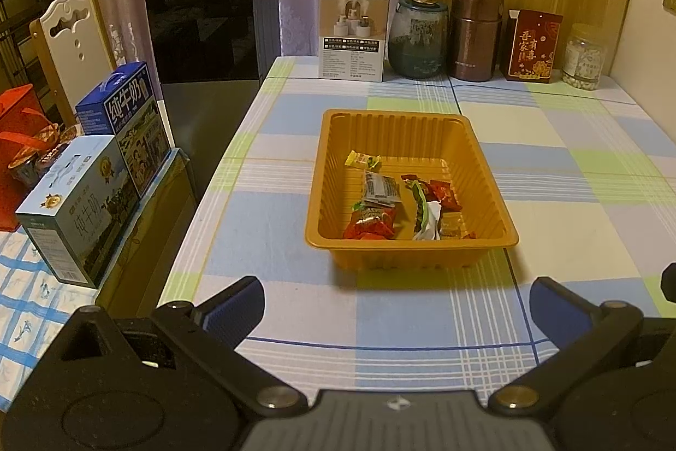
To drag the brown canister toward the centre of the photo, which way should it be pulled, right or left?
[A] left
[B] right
A
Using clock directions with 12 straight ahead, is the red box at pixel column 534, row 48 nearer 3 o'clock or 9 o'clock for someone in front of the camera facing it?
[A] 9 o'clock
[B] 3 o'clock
A
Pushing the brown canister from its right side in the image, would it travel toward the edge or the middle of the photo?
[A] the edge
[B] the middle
B
